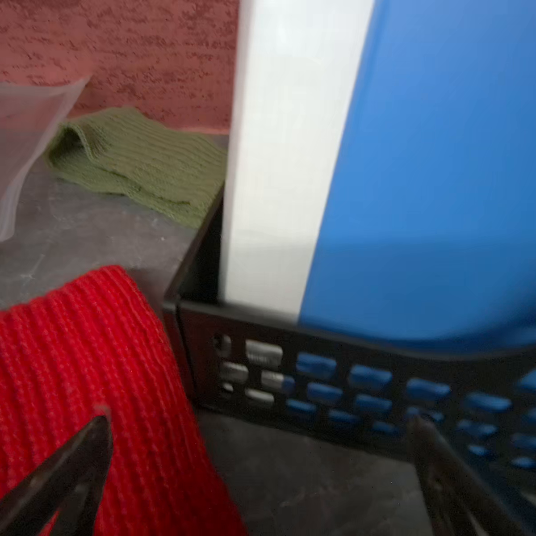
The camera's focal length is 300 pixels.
(1) Any red knit cloth in view?
Solution: Yes.
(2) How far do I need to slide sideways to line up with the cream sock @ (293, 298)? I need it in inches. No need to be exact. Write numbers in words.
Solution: No cream sock visible.
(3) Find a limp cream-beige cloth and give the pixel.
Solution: No limp cream-beige cloth visible.
(4) Where in the image can you see a green knit cloth?
Solution: (140, 162)
